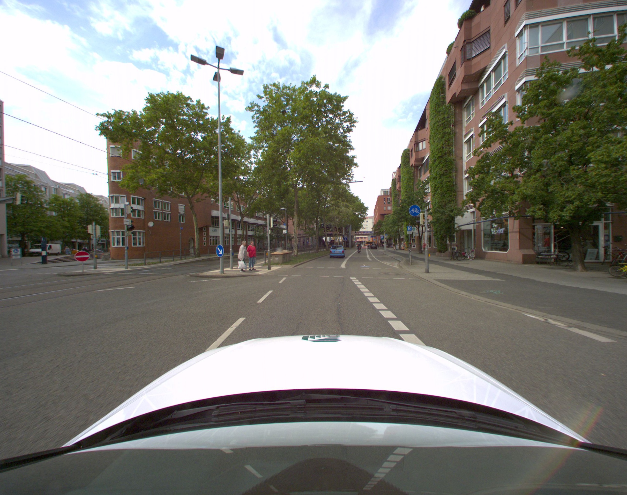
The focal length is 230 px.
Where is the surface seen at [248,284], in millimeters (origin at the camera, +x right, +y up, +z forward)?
(-2685, -1466, 9116)

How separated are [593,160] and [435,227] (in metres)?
19.2

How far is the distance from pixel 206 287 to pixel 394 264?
13502 millimetres

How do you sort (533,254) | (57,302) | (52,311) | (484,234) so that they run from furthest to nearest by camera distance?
(484,234)
(533,254)
(57,302)
(52,311)

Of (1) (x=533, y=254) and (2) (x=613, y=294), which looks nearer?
(2) (x=613, y=294)

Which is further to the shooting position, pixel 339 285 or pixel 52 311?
pixel 339 285

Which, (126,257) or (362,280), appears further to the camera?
(126,257)

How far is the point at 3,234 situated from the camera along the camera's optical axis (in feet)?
98.9

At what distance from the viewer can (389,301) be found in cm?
627

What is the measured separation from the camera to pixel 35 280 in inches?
450

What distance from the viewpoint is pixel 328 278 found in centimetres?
1046

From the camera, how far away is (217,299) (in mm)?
6652

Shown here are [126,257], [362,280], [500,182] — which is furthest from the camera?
[126,257]

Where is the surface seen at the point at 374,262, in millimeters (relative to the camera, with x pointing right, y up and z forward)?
(4639, -1328, 19256)

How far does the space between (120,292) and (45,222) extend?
52034 mm

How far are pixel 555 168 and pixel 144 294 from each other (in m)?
16.4

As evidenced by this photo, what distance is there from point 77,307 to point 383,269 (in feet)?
41.9

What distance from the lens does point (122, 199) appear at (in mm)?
35881

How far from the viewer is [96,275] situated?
1359 cm

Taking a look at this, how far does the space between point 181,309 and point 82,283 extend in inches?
321

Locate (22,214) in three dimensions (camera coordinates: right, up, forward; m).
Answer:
(-46.37, 4.92, 36.79)

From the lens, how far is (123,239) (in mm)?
37335

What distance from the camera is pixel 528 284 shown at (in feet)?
28.5
